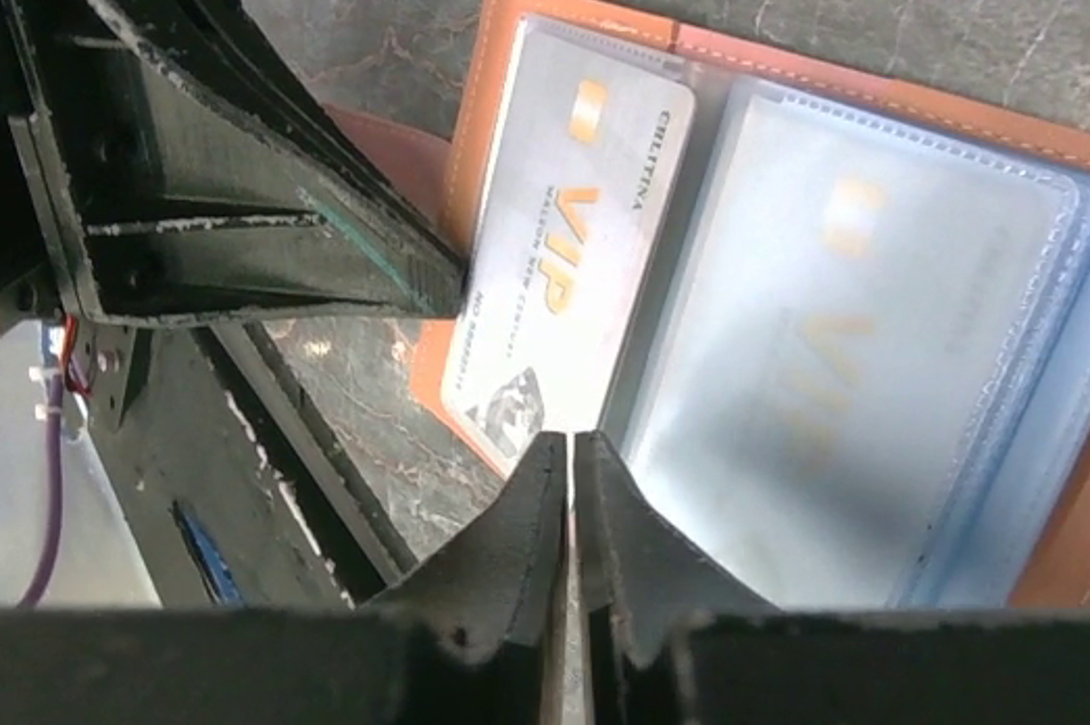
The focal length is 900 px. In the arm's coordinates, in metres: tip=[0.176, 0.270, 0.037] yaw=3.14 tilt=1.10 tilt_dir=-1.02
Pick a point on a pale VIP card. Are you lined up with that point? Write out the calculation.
Pale VIP card: at (599, 111)
Spot straight below the gripper: (653, 437)
Offset right in the image ≈ -0.011 m
Offset up in the image ≈ 0.061 m
Image right, in the arm's axes = (cos(yaw), sin(yaw)) = (cos(3.14), sin(3.14)) = (-1.000, 0.002)
Image up, in the arm's axes = (-sin(yaw), cos(yaw)) = (-0.002, -1.000)
Move = offset right · image right + offset up · image up = -0.011 · (-1.000, 0.002) + 0.061 · (-0.002, -1.000) = (0.011, -0.061) m
Goal = tip + move = (0.176, 0.270) + (0.011, -0.061) = (0.187, 0.209) m
Distance to move = √(0.011² + (-0.061)²) = 0.062 m
Lined up (within 0.02 m)? 0.062 ≥ 0.02, so no
